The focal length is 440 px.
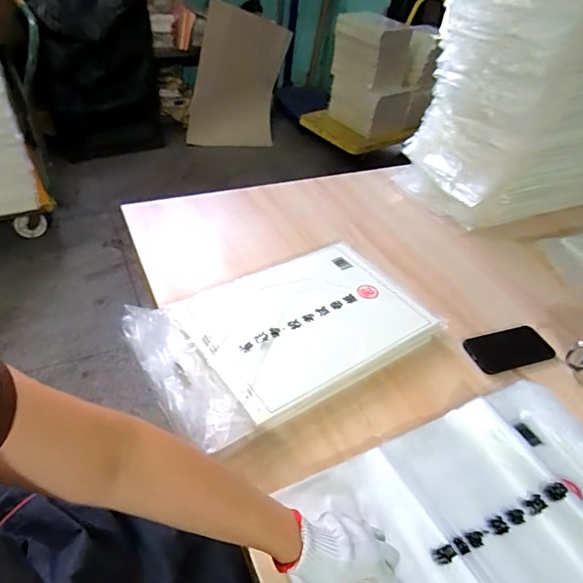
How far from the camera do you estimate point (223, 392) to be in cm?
61.5

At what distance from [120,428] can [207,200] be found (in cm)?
78.7

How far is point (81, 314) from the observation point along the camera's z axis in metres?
1.863

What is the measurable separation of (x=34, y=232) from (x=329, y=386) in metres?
2.126

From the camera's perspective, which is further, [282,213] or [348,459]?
[282,213]

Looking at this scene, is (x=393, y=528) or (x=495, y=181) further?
(x=495, y=181)

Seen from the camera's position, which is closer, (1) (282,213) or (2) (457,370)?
(2) (457,370)

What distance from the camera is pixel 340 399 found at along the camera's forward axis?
0.662m

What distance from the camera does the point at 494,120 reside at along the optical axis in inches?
36.47

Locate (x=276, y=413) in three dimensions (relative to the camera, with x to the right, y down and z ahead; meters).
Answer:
(-0.021, 0.175, 0.605)

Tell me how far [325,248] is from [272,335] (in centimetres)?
26.7

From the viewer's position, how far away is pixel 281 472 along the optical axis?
558 millimetres

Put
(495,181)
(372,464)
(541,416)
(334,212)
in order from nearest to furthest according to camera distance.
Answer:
(372,464) → (541,416) → (495,181) → (334,212)

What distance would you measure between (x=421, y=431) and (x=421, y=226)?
1.825ft

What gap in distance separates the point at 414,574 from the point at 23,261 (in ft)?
7.445

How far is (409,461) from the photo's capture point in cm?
57.6

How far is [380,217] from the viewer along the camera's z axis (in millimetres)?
1070

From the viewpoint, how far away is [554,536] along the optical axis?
0.517m

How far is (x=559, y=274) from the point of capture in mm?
914

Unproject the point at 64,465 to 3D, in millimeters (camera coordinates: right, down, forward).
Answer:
(-170, 131, 311)

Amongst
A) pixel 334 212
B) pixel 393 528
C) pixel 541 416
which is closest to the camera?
pixel 393 528

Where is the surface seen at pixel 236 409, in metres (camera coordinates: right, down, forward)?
(-0.078, 0.167, 0.598)

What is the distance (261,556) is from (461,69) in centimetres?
97.9
